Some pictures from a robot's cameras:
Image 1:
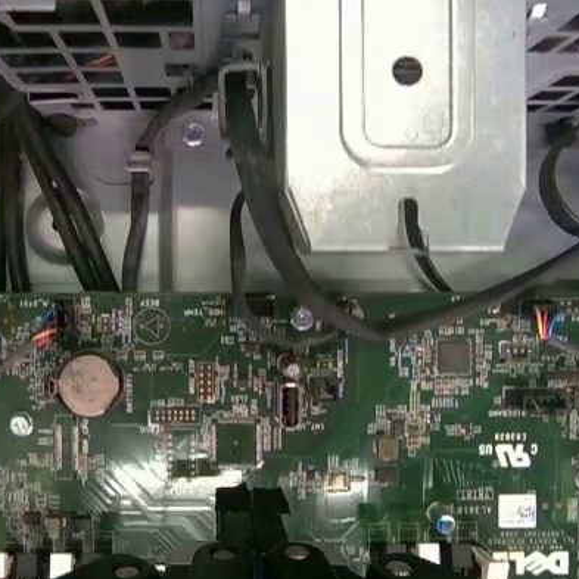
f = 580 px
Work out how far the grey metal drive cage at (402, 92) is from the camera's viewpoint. 0.115 m
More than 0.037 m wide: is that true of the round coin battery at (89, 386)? no
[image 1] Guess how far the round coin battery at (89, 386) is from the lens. 0.191 m
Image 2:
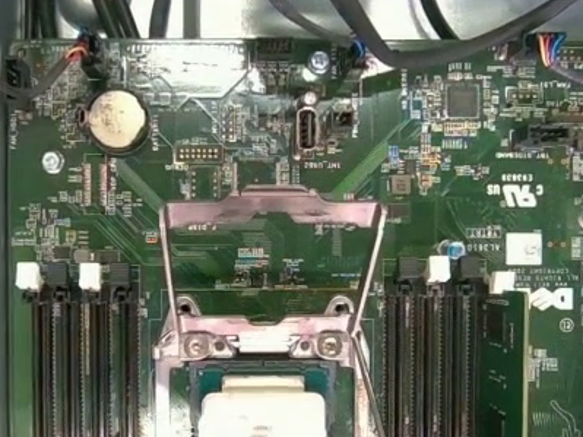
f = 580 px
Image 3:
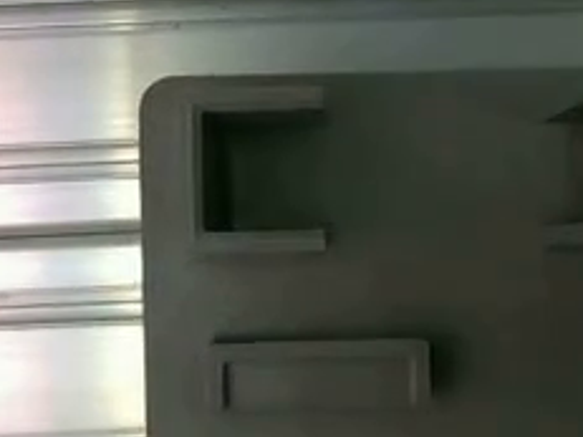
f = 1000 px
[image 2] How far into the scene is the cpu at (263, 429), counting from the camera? 0.201 m
